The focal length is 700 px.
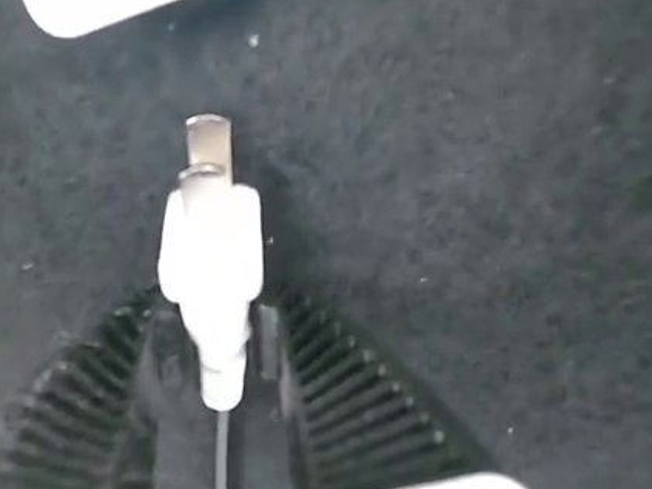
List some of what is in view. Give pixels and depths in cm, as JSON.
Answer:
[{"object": "white two-prong plug", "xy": [213, 244], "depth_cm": 10.3}]

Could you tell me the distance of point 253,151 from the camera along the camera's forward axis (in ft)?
0.35

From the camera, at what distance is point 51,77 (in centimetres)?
9.8

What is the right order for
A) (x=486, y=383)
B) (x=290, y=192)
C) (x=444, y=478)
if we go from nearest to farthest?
1. (x=444, y=478)
2. (x=290, y=192)
3. (x=486, y=383)

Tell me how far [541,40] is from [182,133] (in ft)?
0.17

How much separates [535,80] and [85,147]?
0.221 ft

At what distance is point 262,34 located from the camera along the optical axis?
97mm

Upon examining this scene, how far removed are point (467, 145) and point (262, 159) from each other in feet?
0.10

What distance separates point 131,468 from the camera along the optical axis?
0.09 m

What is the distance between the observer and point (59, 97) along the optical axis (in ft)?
0.33

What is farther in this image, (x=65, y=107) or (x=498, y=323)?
(x=498, y=323)

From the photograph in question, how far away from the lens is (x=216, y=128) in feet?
0.33

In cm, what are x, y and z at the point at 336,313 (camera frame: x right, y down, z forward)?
(0.2, 1.1, 11.0)

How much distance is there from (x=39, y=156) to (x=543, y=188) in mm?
78

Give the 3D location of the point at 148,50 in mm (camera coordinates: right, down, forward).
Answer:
(-25, -28, 97)

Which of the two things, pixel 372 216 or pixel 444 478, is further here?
pixel 372 216

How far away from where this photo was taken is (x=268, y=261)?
0.12 metres

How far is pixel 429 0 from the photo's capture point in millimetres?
96
